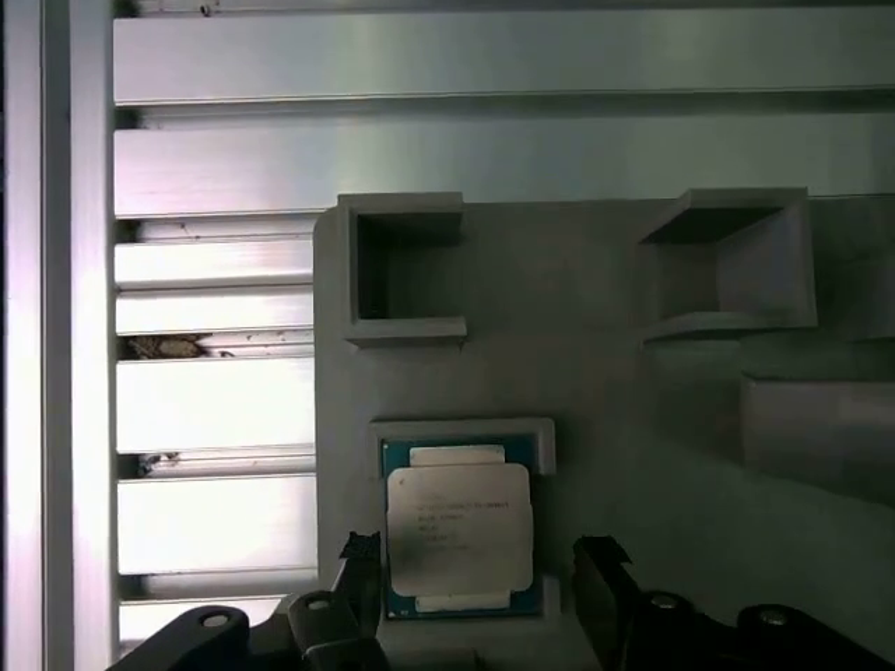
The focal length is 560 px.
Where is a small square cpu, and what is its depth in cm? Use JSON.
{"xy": [455, 475], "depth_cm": 16.6}
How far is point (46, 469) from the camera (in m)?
0.182
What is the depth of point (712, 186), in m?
0.193
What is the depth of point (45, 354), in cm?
18.4
